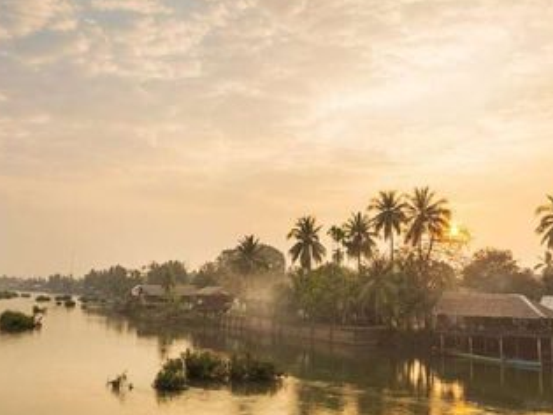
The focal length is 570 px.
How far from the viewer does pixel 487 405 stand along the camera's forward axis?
41.8 meters

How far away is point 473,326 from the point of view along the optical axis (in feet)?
221

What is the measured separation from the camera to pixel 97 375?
45157 mm

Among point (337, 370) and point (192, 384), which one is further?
point (337, 370)

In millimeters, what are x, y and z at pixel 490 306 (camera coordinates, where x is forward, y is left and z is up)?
(66156, -22688, -10682)

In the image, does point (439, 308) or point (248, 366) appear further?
point (439, 308)

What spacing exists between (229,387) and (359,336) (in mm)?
33842

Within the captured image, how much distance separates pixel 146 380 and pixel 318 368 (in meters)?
18.8

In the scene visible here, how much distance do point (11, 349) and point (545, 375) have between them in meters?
52.3

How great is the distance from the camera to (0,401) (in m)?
33.2

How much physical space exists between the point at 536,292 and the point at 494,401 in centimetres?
4329

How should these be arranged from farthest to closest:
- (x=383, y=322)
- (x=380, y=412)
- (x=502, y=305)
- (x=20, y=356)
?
(x=383, y=322) → (x=502, y=305) → (x=20, y=356) → (x=380, y=412)

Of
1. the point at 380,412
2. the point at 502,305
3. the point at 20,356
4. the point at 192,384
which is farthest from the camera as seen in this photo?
the point at 502,305

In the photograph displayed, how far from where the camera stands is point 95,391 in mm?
38565

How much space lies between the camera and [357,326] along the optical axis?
255 ft

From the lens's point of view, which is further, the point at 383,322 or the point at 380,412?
the point at 383,322

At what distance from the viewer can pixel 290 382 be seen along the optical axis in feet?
156

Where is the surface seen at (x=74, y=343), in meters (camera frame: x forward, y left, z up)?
(66.18, 24.30, -16.35)

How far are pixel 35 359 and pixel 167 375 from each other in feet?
59.8

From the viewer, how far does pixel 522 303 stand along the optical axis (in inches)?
2576

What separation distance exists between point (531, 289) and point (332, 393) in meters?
49.6

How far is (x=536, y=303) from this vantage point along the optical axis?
71.1 metres

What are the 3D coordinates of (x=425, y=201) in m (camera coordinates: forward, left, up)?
(81.42, -19.78, 0.90)
